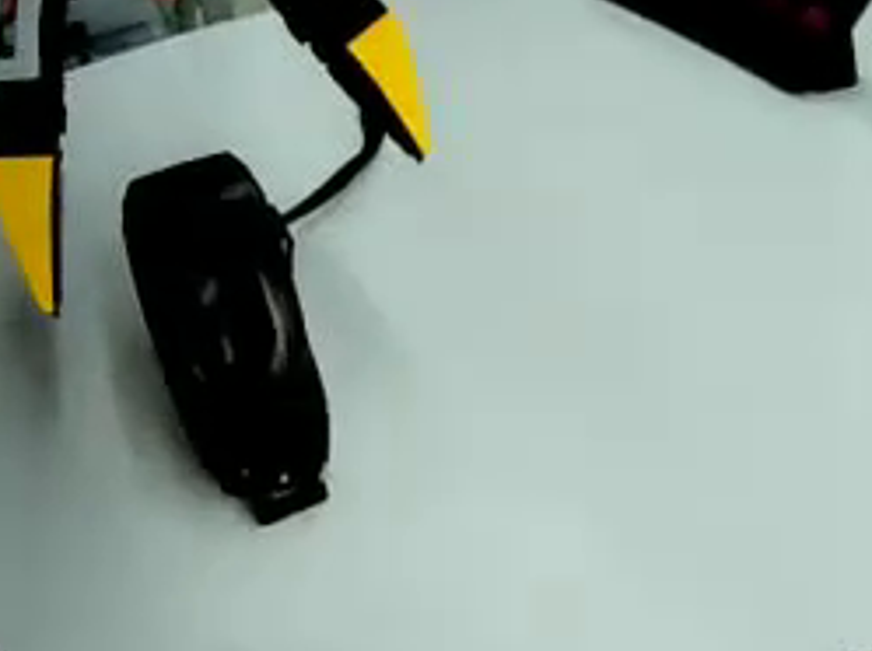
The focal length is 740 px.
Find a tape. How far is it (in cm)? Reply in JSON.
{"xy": [232, 323], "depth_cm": 20.0}
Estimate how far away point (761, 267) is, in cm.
28.7
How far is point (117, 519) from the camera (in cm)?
21.9
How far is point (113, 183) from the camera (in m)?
0.38
